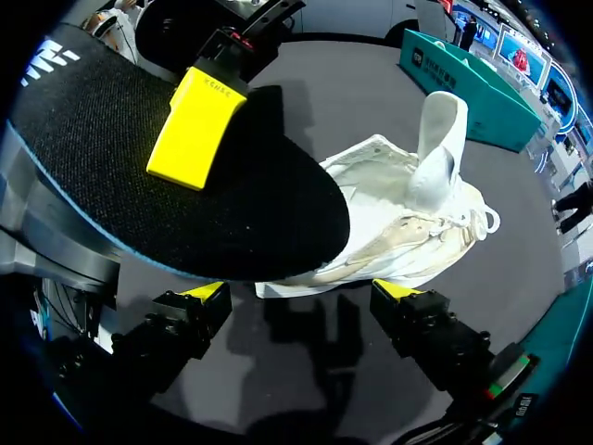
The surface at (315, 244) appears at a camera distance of 89 mm.
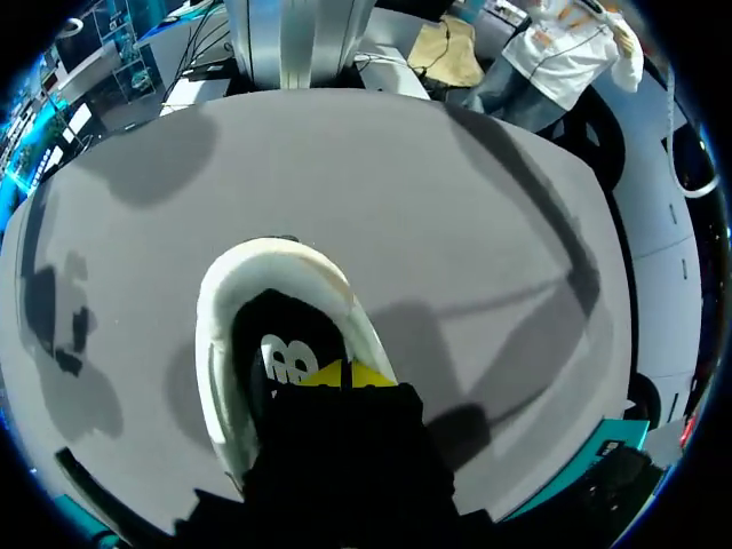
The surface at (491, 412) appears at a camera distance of 185 mm.
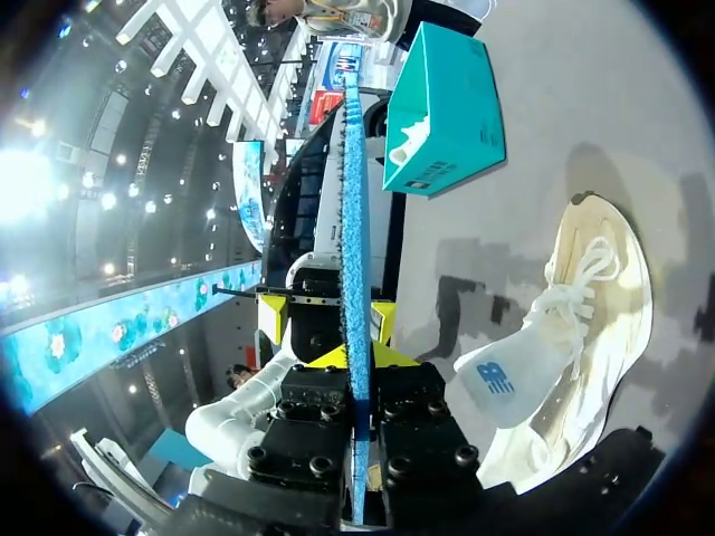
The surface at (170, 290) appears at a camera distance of 4436 mm.
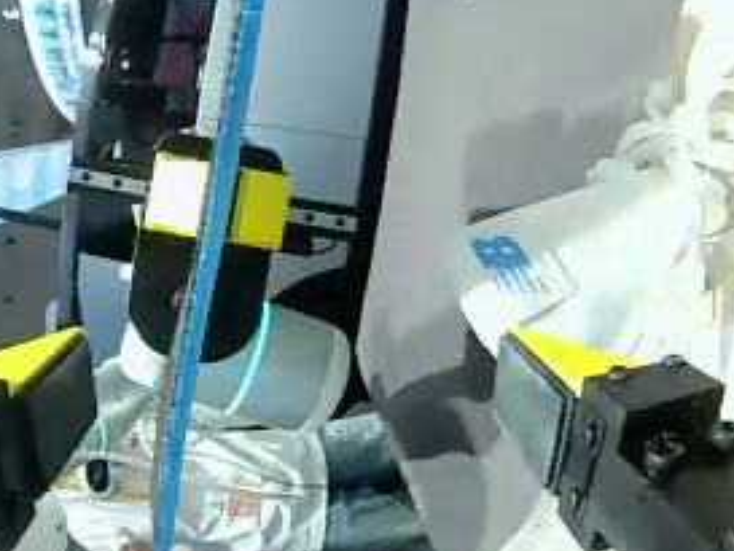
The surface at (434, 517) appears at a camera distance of 577 mm.
